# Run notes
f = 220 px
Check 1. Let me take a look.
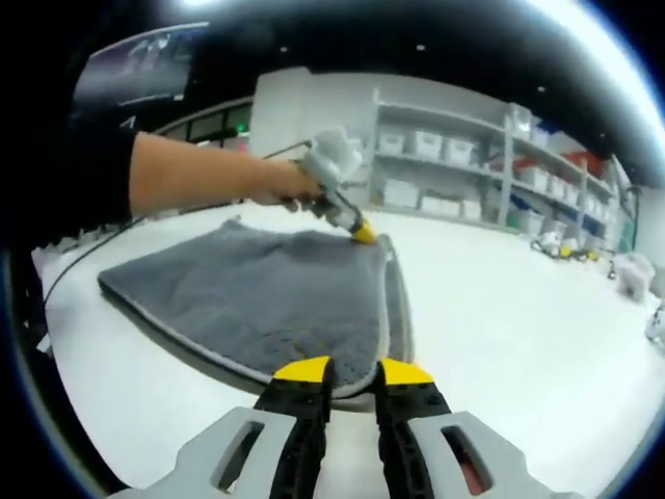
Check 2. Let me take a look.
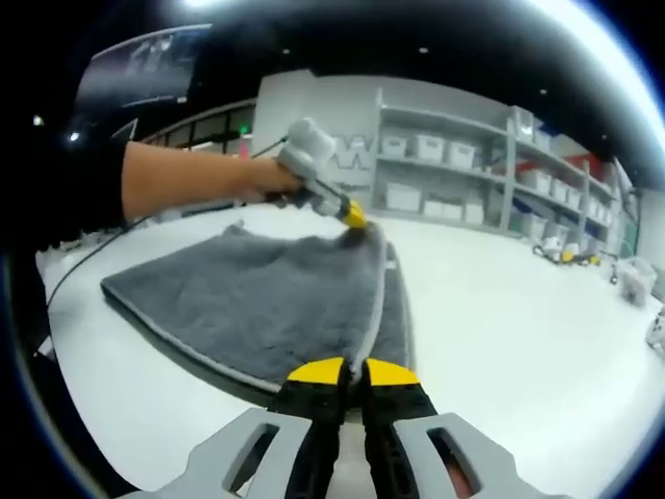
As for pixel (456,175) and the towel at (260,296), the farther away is pixel (456,175).
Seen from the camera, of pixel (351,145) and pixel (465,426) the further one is pixel (351,145).
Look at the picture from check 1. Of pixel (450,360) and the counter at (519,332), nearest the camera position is pixel (450,360).
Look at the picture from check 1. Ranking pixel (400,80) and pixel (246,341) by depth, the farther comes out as pixel (400,80).
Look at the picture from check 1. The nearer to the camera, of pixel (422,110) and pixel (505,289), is pixel (505,289).
